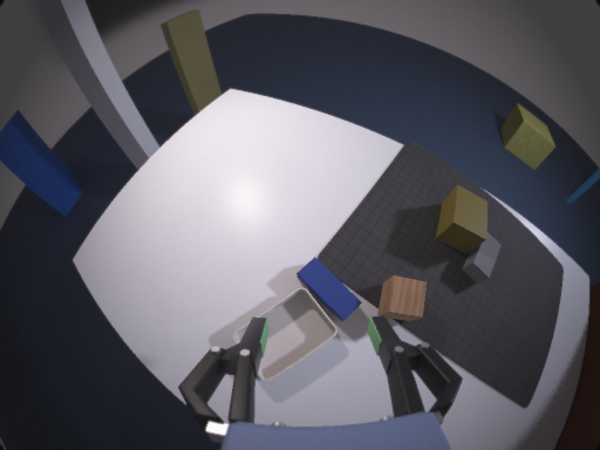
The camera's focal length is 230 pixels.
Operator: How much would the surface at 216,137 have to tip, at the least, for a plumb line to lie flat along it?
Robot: 90°
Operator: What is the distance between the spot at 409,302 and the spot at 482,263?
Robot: 13.8 cm
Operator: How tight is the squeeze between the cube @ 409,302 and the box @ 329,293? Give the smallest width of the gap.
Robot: 2.6 cm
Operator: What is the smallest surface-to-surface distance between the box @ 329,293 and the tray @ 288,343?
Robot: 0.4 cm
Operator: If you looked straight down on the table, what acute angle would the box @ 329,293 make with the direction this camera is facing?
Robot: 40°
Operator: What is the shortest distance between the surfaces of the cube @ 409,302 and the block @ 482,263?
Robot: 9.1 cm
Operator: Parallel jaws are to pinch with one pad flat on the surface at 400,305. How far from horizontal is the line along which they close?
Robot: 90°
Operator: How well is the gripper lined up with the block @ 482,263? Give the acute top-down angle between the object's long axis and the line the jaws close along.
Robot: 46°
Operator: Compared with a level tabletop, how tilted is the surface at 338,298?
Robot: 0°
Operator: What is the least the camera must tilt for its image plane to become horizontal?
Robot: 27°
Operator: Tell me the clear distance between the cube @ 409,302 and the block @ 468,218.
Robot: 8.7 cm
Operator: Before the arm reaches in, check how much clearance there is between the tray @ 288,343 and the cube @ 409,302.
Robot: 5.3 cm
